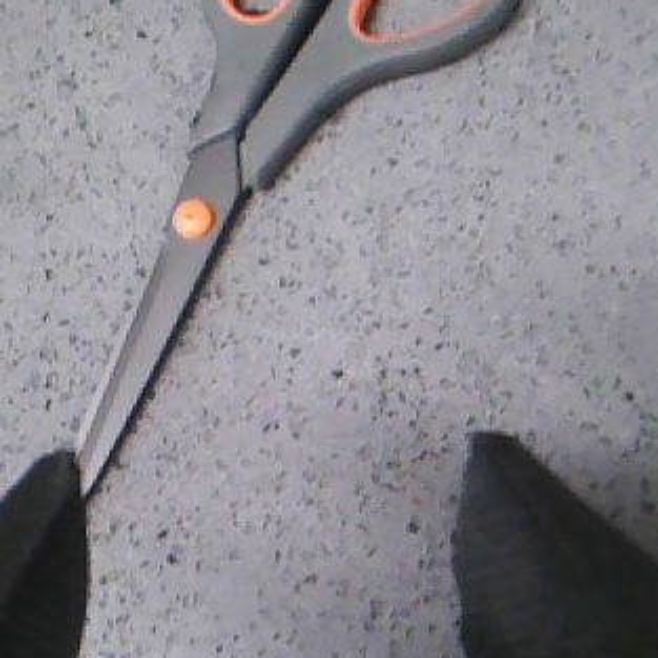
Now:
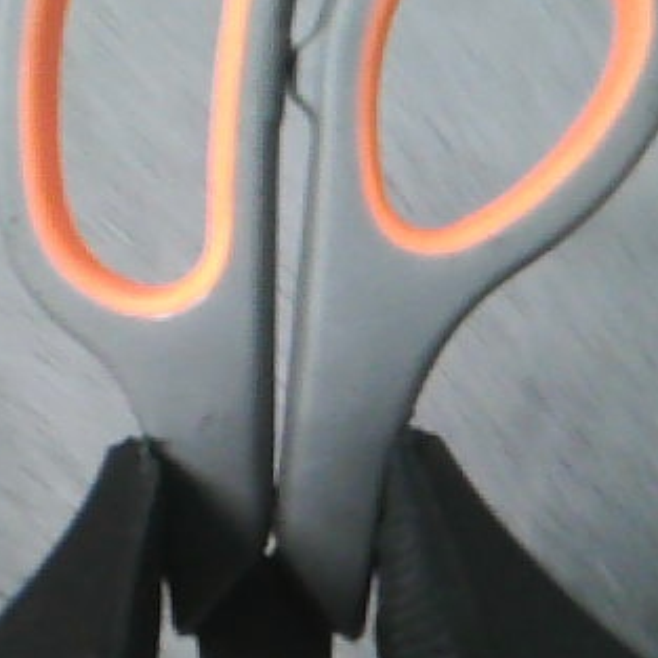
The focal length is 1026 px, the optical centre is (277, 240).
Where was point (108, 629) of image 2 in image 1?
on the gripper
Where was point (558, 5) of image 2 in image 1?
out of view
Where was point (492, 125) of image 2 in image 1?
out of view
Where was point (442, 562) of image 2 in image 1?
on the gripper
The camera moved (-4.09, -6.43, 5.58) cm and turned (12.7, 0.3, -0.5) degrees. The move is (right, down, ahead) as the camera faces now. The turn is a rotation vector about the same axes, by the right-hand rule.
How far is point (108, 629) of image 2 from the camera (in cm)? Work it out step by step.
Same point in image 1: it moves with the camera, so can't triangulate
Depth ≈ 7.7 cm
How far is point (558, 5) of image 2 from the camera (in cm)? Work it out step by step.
Same point in image 1: out of view, so can't triangulate
Depth ≈ 31.2 cm
